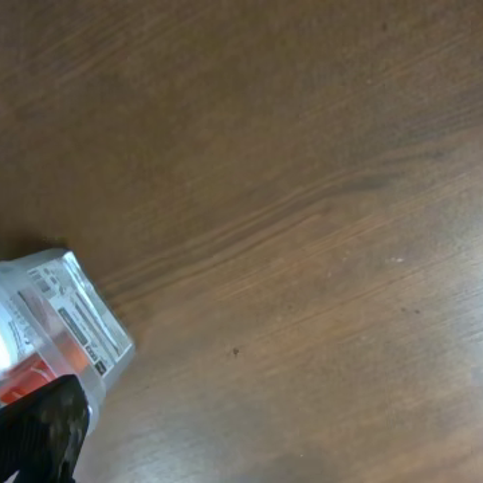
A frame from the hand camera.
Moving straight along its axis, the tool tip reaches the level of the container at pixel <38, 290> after 18 centimeters.
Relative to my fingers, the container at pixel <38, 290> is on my left.
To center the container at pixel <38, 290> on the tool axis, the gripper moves 17 centimeters to the left and 8 centimeters down.
